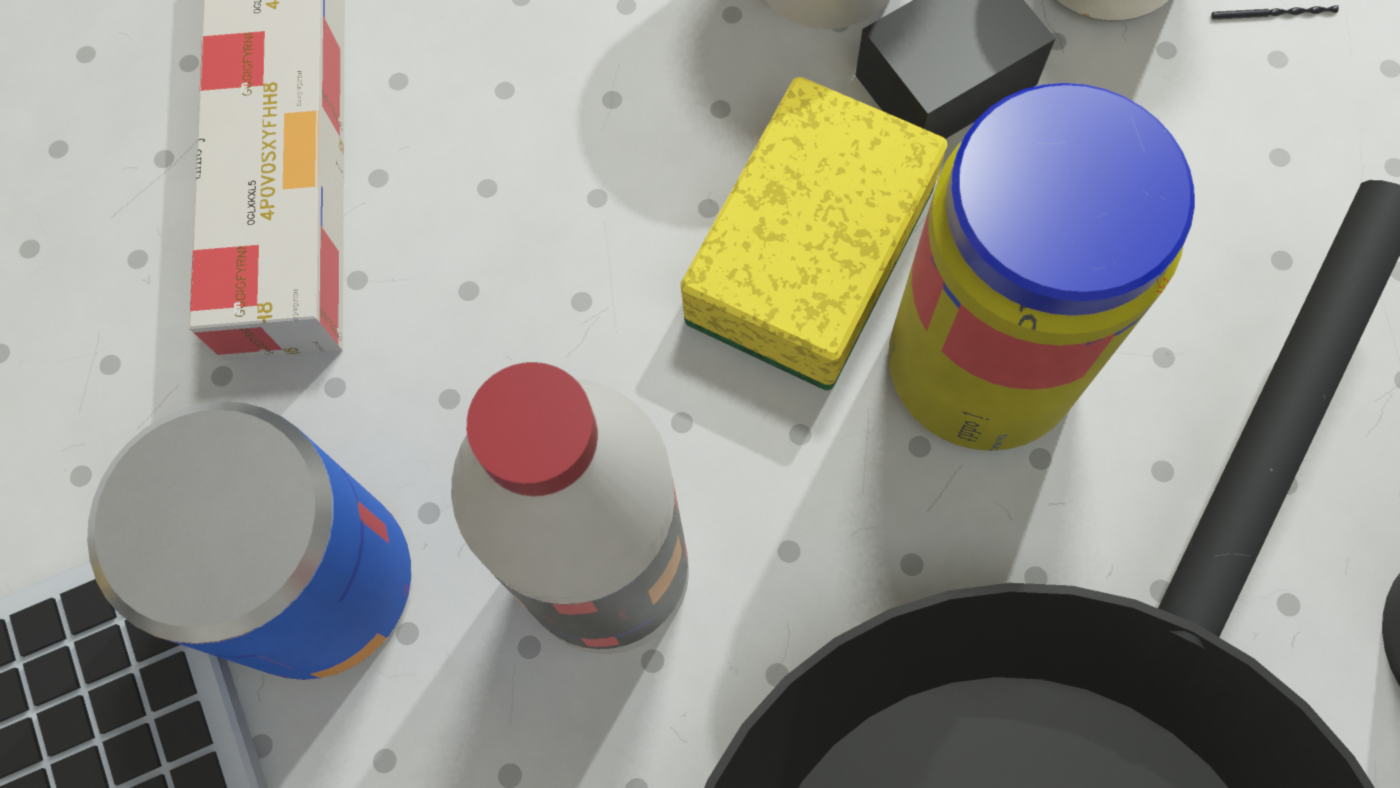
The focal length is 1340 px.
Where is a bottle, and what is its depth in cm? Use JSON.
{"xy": [572, 506], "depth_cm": 33.8}
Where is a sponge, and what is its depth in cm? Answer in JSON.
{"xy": [811, 232], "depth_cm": 49.9}
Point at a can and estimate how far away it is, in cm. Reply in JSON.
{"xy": [247, 544], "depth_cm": 39.6}
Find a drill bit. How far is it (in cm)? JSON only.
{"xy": [1271, 12], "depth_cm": 56.4}
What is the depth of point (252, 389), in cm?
52.8
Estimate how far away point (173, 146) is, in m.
0.56
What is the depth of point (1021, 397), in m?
0.44
